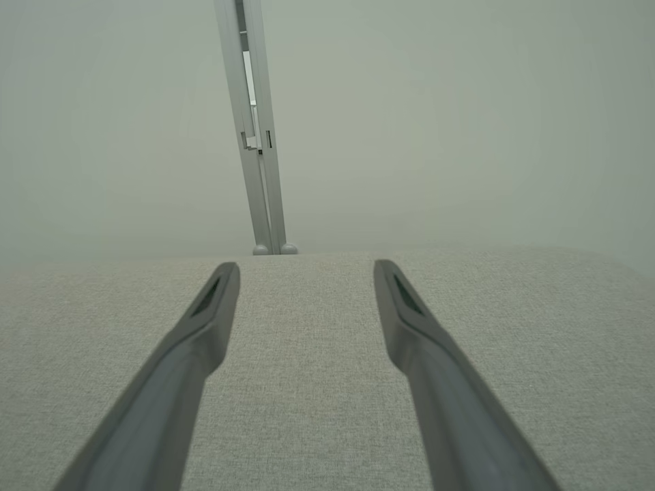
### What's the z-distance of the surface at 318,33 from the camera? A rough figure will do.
About 60 centimetres

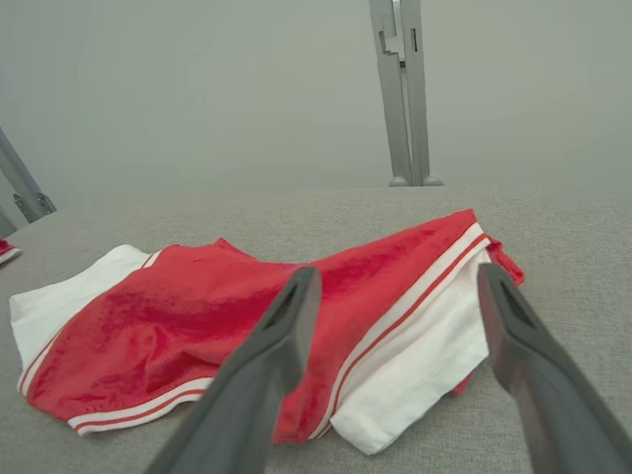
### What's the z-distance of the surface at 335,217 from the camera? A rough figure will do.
About 43 centimetres

